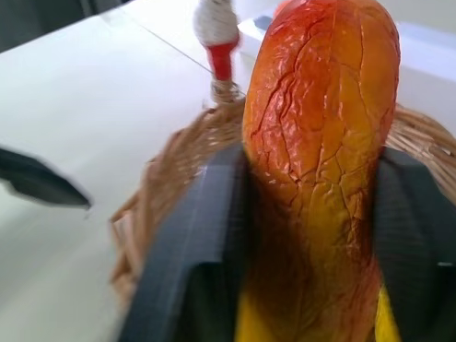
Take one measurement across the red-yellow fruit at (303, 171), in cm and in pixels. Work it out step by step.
True size ≈ 2.7 cm
Edge pixels: (251, 167), (373, 177)
Size in the image = √((373 − 251)² + (177 − 167)²) = 122 px
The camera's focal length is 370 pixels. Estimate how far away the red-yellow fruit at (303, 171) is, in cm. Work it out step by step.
Distance from the camera = focal length × true size / size in the image = 370 × 2.7 / 122 = 8.2 cm
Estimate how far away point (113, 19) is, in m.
0.596
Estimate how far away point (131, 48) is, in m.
0.523
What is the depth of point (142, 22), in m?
0.577
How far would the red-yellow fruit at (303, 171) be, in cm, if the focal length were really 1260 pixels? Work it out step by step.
Distance from the camera = focal length × true size / size in the image = 1260 × 2.7 / 122 = 27.9 cm
